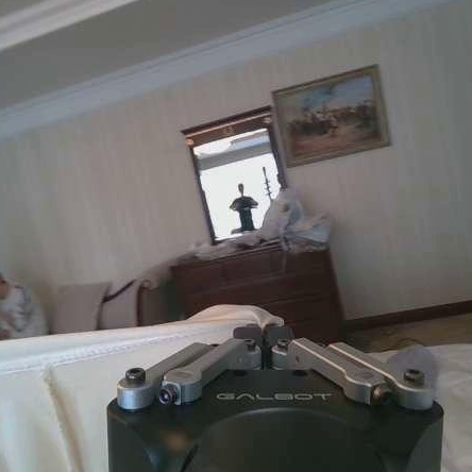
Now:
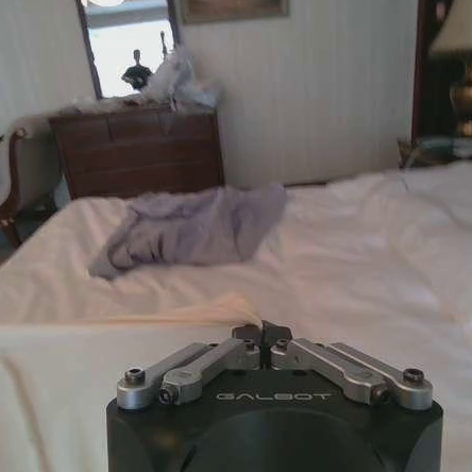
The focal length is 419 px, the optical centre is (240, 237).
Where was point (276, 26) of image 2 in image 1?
[380, 157]
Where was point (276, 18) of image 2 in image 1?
[379, 150]
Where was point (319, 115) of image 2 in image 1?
[437, 237]
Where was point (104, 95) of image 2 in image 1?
[217, 239]
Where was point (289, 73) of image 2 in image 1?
[399, 199]
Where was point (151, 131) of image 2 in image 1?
[265, 271]
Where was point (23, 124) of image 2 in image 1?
[149, 276]
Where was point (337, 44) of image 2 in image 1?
[447, 165]
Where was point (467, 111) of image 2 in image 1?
out of view
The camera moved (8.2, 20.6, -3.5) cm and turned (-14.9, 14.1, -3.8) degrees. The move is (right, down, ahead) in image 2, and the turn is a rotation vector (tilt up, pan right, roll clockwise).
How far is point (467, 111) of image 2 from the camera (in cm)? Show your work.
In image 1: out of view, so can't triangulate
Estimated depth ≈ 209.5 cm
